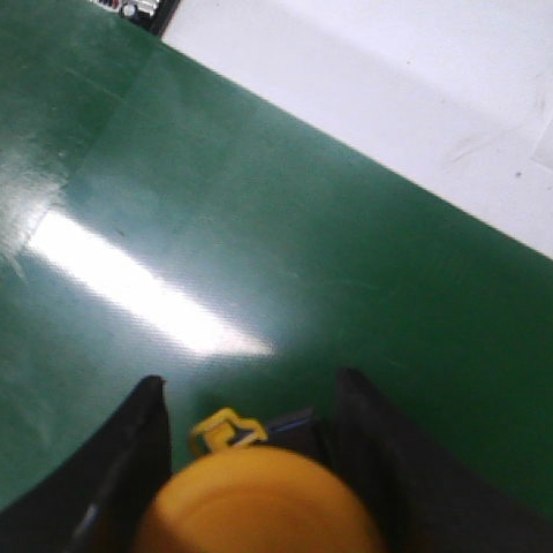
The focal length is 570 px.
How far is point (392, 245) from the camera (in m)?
0.164
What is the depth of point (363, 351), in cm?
15.9
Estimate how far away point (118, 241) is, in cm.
16.8
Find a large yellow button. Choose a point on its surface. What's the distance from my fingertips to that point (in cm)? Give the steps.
Where the fingertips would meet: pixel (260, 418), depth ≈ 11.7 cm
Large yellow button: pixel (251, 500), depth ≈ 8.8 cm
Forward = object depth - fingertip depth = 8.8 - 11.7 = -2.9 cm
Right of the fingertips ≈ -0.2 cm
Down from the fingertips ≈ 0.5 cm
Straight-line distance = √(forward² + right² + down²) = √((-2.9)² + (-0.2)² + 0.5²) = 2.9 cm
